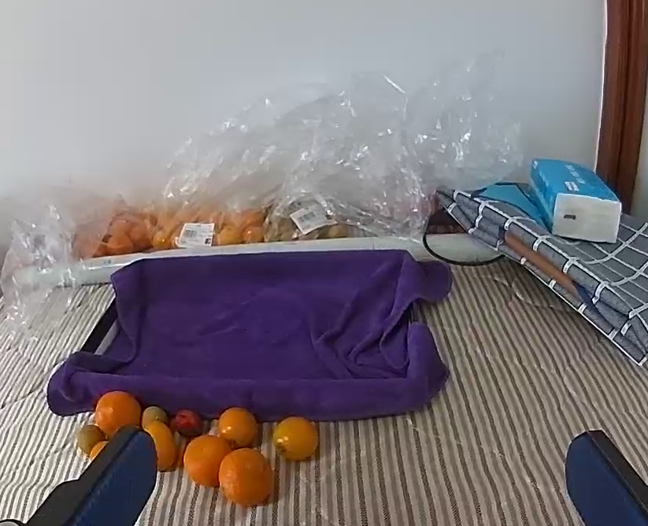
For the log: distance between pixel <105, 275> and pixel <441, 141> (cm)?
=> 46.0 cm
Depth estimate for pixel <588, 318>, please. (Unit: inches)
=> 17.1 in
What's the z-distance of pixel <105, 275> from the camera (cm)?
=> 60.3 cm
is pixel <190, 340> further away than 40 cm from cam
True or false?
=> true
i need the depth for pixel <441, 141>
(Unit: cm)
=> 54.6 cm
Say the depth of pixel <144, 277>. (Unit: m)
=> 0.563 m
